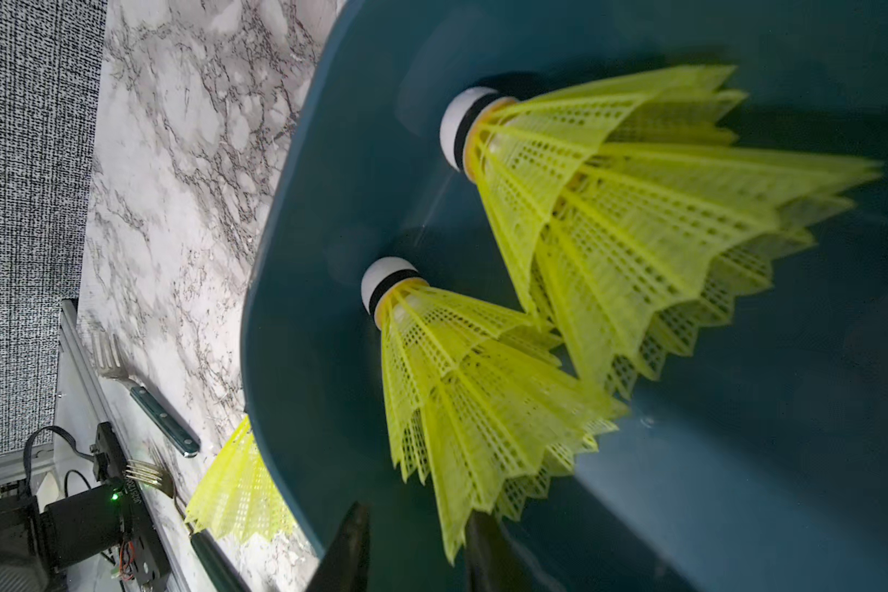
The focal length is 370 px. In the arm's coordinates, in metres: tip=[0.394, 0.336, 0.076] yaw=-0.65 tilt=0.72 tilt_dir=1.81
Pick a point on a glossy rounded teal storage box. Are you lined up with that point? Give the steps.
Glossy rounded teal storage box: at (752, 511)
Going straight down, the gripper lands at: (503, 449)
Gap right in the picture: about 0.073 m
Gap up in the picture: about 0.000 m
Picture right, in the arm's axes = (cos(yaw), sin(yaw)) = (cos(-0.65), sin(-0.65)) = (0.796, -0.605)
Picture up, in the arm's axes = (-sin(yaw), cos(yaw)) = (0.605, 0.796)
Move = gap right * picture right + gap up * picture up = 0.073 * (0.796, -0.605) + 0.000 * (0.605, 0.796) = (0.058, -0.044) m
Target = tip + move = (0.394, 0.336) + (0.058, -0.044) = (0.452, 0.292) m
Distance to move = sqrt(0.058^2 + (-0.044)^2) = 0.073 m
Lined up (within 0.02 m)? 0.073 >= 0.02, so no
